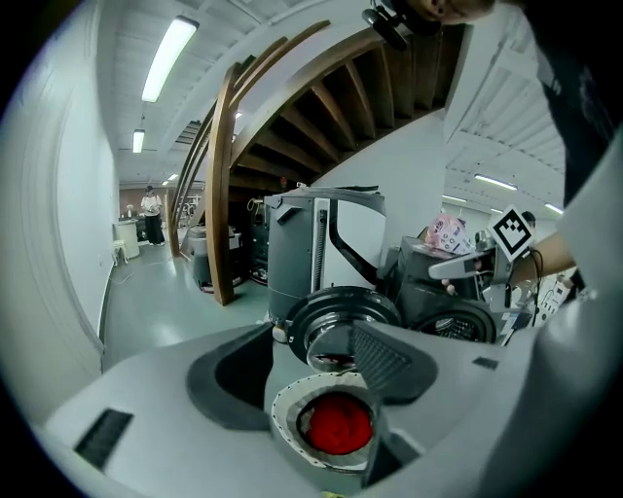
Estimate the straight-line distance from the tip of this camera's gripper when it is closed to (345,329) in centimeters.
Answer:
40.6

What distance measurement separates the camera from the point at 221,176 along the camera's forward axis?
1.011 meters

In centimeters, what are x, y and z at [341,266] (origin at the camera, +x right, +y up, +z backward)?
(14.9, -7.9, -72.3)

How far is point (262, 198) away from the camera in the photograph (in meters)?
1.540

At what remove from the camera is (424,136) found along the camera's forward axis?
1.217 m

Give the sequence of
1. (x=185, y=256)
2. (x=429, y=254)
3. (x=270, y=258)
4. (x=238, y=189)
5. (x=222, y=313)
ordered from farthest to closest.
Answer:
(x=185, y=256) > (x=238, y=189) > (x=222, y=313) > (x=270, y=258) > (x=429, y=254)

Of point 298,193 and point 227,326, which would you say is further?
point 227,326

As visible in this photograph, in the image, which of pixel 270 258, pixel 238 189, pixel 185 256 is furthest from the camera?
pixel 185 256

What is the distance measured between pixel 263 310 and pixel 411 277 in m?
1.245

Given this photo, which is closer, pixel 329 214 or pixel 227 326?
pixel 329 214

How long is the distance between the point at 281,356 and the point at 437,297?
0.980 meters

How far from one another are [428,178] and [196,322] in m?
2.840

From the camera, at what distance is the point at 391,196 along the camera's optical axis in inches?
62.89

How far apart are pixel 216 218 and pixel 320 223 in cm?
91.5

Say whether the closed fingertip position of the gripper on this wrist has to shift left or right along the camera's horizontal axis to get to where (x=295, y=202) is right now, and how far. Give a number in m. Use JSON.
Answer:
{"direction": "left", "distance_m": 0.090}

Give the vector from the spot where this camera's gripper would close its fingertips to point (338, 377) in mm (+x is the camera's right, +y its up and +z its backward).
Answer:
(89, -412, -319)

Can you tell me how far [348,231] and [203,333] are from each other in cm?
132.8

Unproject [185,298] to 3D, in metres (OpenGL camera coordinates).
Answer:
(-1.386, -0.528, -1.279)

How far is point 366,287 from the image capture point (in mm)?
738

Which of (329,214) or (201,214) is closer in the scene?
(329,214)

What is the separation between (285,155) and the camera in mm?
1235

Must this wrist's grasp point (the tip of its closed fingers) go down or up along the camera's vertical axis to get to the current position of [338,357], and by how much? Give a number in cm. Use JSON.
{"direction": "down", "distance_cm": 34.8}

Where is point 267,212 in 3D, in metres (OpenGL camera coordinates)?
(-0.478, 0.409, -1.521)

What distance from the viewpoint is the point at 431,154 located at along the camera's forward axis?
1.254m

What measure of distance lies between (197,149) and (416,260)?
2104 millimetres

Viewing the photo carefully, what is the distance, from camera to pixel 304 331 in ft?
1.709

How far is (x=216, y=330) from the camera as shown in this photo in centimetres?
99.6
